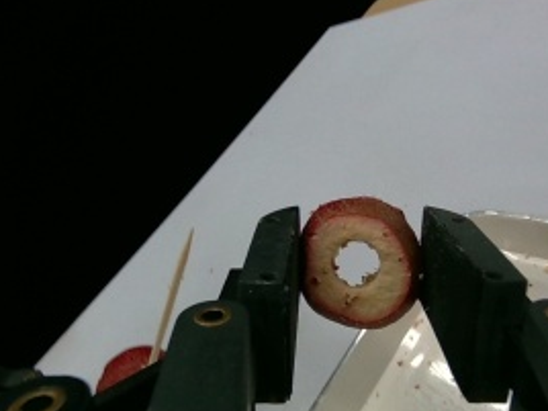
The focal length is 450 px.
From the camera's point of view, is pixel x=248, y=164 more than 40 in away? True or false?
false
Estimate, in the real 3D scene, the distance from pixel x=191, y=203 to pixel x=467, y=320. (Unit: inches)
16.8 in
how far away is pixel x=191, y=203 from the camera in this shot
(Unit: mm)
479 mm
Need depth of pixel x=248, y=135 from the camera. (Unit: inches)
19.8 in
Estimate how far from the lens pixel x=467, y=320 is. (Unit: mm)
70 mm
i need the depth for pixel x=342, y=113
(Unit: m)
0.379 m
